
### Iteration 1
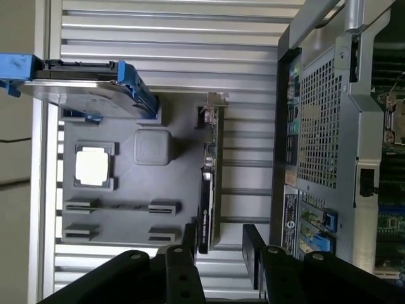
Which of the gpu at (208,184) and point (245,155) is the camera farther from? Point (245,155) lies farther out.

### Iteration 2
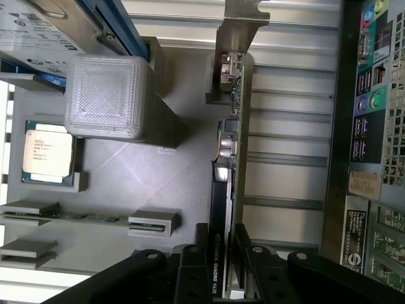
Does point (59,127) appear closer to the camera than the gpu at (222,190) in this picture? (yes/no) no
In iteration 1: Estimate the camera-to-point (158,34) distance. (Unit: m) That's 0.345 m.
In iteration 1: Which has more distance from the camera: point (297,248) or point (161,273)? Point (297,248) is farther.

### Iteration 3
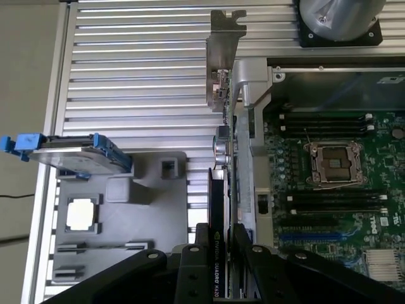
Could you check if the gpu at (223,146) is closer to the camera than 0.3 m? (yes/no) yes

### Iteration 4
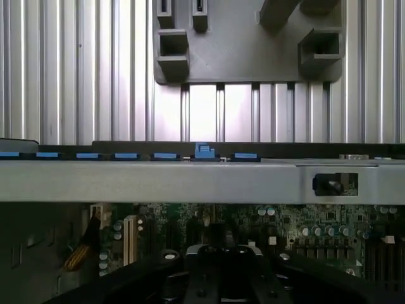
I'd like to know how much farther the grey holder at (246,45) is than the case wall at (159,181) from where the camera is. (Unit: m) Around 0.165 m deeper.
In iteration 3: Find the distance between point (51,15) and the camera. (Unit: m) I'd say 1.535 m.
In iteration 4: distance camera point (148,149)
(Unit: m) Around 0.258 m.
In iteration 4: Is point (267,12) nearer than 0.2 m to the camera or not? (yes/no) no
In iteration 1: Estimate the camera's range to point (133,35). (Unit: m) The camera is 0.345 m from point (133,35).
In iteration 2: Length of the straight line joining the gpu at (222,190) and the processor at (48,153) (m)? Around 0.158 m, point to point.
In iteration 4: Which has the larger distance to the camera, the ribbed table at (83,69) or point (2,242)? Looks like the ribbed table at (83,69).
